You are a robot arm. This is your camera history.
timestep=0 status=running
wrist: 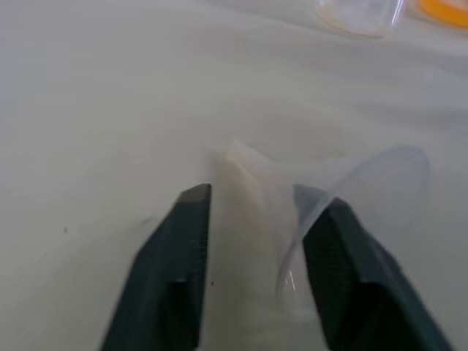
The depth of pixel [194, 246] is 66 mm.
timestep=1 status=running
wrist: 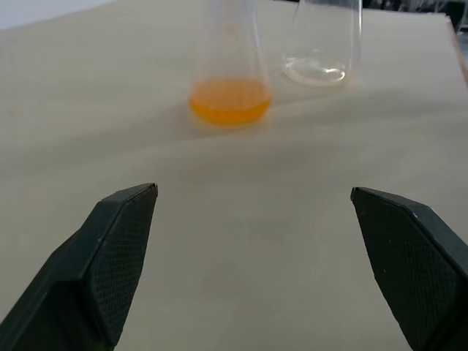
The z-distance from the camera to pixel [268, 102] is 275 mm.
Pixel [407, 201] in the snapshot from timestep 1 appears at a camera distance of 79 mm.
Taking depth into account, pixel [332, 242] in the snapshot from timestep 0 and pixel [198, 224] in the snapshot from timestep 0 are 33 mm apart.
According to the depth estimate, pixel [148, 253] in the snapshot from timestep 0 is 66 mm from the camera.
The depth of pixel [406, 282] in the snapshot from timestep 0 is 63 mm.
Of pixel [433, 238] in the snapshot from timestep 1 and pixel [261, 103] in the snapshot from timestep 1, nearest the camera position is pixel [433, 238] in the snapshot from timestep 1.
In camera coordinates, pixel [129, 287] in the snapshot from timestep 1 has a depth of 75 mm.
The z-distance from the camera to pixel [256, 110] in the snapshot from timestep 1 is 262 mm.
